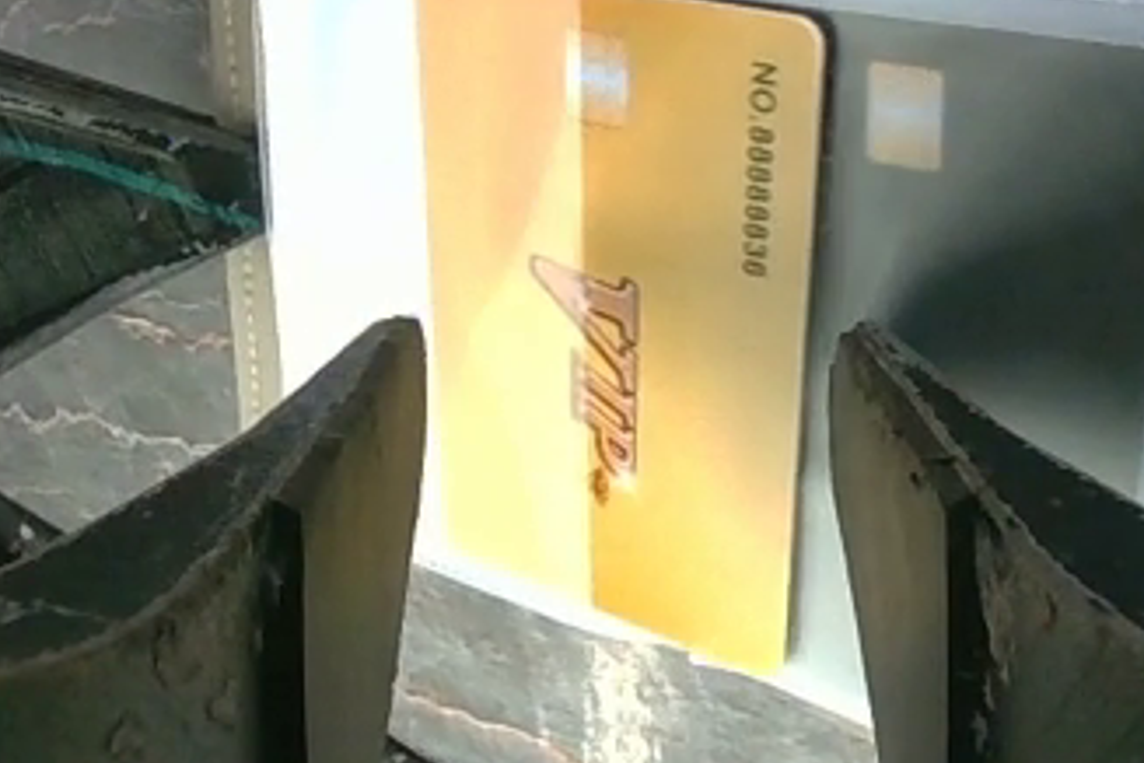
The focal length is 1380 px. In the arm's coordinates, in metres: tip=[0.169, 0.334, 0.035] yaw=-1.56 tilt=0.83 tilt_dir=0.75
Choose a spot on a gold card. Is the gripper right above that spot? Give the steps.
Gold card: pixel (624, 141)
Spot straight below the gripper: (710, 309)
Offset right in the picture ≈ -0.012 m
Offset up in the picture ≈ 0.019 m
Picture right, in the arm's axes = (cos(yaw), sin(yaw)) = (cos(-1.56), sin(-1.56)) = (0.011, -1.000)
Picture up, in the arm's axes = (-sin(yaw), cos(yaw)) = (1.000, 0.011)
Move = offset right × picture right + offset up × picture up = -0.012 × (0.011, -1.000) + 0.019 × (1.000, 0.011) = (0.019, 0.012) m
New position = tip + move = (0.169, 0.334) + (0.019, 0.012) = (0.188, 0.346) m
Length of the move = √(0.019² + 0.012²) = 0.022 m
Lined up (within 0.02 m)? 0.022 ≥ 0.02, so no
